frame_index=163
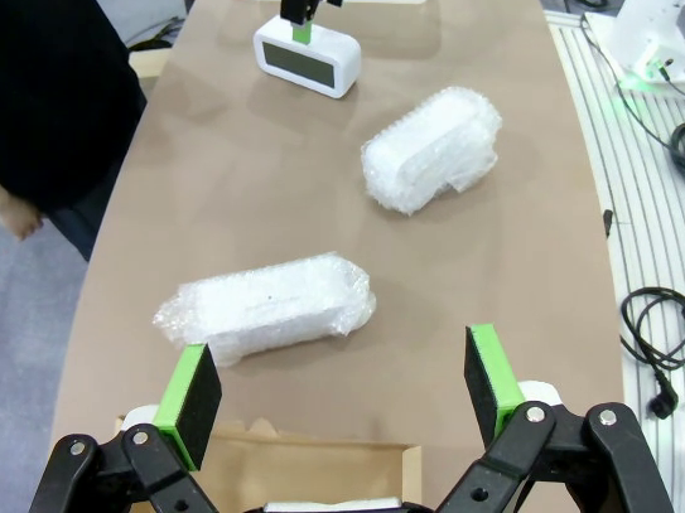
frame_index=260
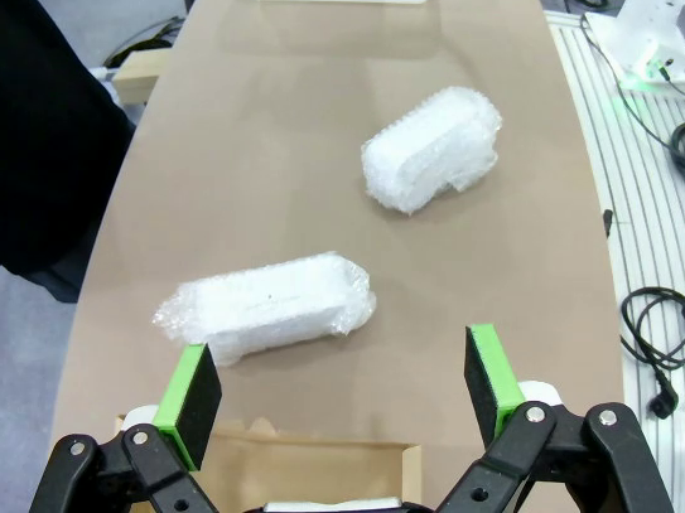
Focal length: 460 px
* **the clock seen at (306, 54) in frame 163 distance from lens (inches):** 21.2
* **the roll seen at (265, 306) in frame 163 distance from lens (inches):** 14.7
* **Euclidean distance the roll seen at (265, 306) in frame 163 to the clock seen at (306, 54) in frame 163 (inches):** 12.6
